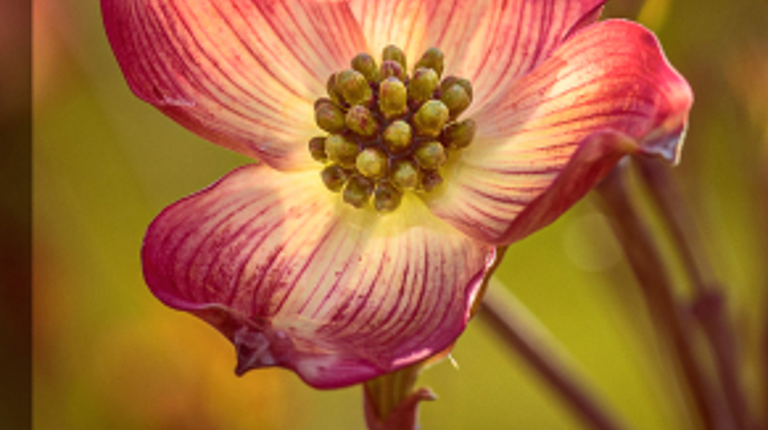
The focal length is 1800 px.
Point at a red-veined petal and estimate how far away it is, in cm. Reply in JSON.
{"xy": [315, 275], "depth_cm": 17.3}
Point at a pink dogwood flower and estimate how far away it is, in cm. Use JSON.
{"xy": [370, 101], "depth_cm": 18.9}
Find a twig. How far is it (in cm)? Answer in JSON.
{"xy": [684, 352], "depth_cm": 20.7}
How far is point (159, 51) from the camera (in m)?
0.175
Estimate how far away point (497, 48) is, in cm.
18.7
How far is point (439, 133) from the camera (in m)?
0.187
